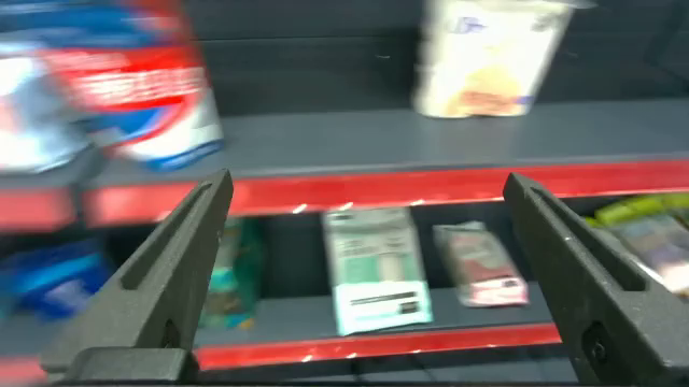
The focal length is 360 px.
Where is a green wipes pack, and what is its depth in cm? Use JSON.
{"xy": [371, 241], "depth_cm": 71.3}
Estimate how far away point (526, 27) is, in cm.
40.5
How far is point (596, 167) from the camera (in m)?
0.405
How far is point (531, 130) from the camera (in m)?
0.455
